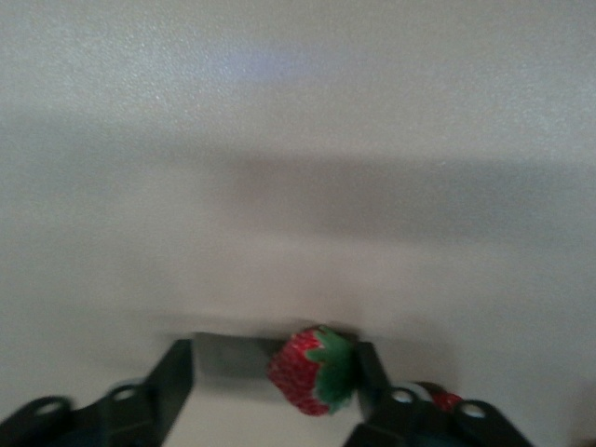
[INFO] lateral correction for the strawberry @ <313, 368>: 0.6in to the right
